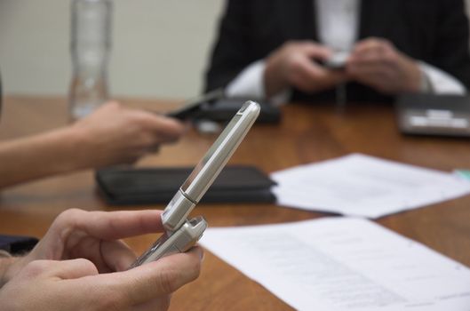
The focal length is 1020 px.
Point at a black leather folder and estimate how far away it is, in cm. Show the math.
Location: (175, 178)
Endpoints: (97, 183), (273, 185)
Size in the image = sqrt((273 - 97)^2 + (185 - 183)^2) = 176 px
True size: about 29.0 cm
Depth = focal length * true size / size in the image = 1020 * 29.0 / 176 = 168.1 cm
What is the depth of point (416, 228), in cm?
159.6
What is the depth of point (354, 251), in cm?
148.4
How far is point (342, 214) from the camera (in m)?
1.65
